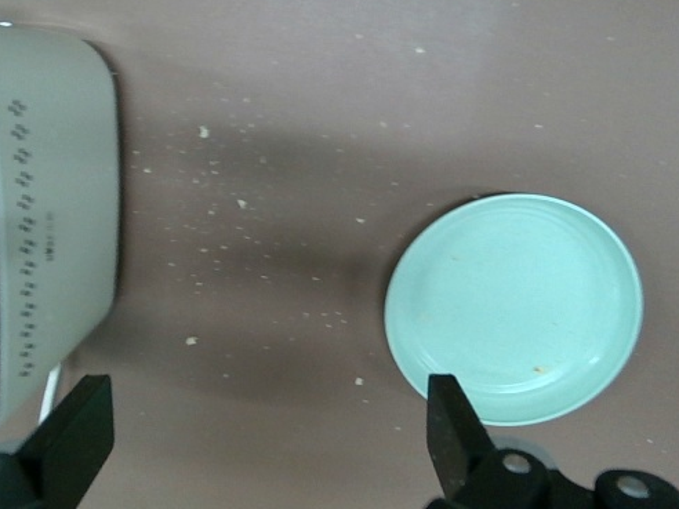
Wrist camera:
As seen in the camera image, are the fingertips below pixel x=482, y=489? no
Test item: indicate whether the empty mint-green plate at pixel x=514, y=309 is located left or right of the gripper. right
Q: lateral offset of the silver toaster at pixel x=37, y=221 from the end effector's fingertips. 147mm left
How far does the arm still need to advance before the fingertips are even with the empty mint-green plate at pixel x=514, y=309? 275mm
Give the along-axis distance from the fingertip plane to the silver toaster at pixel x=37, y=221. 152mm
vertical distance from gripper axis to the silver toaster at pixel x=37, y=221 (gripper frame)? 27mm up
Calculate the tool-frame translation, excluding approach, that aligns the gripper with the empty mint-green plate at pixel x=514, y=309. 184mm right, 67mm down
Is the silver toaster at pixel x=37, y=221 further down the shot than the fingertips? no
